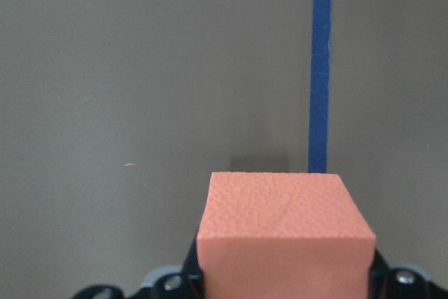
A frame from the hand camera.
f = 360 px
Along the viewing direction, how far away is the orange block at 283,236?
Answer: Roughly 11.9cm
In the camera on the hand, the orange block at 283,236 is how much up or down from the gripper center line?
Answer: Up 2.2cm
